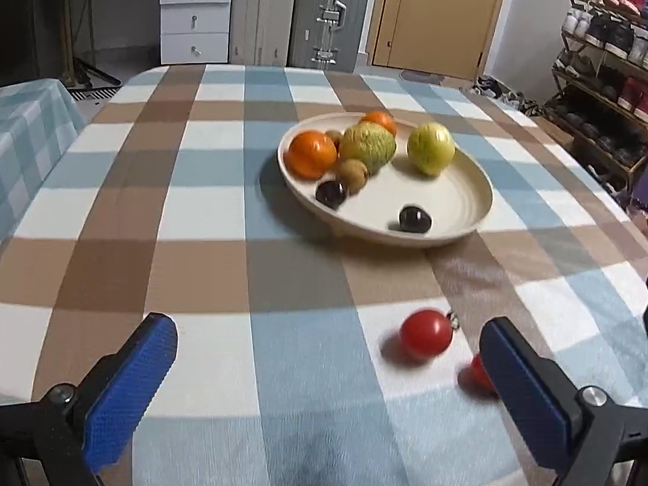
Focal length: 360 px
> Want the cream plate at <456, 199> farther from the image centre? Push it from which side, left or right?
left
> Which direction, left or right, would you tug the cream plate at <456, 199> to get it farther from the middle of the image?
right
